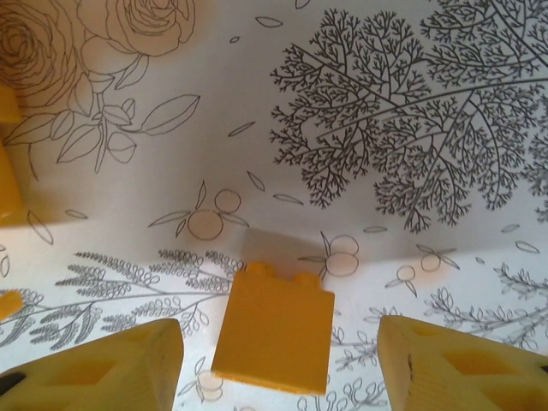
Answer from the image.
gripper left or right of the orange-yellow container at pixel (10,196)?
right
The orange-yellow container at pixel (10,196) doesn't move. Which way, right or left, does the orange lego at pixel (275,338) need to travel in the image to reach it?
left
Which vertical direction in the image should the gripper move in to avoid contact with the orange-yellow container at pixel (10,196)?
down
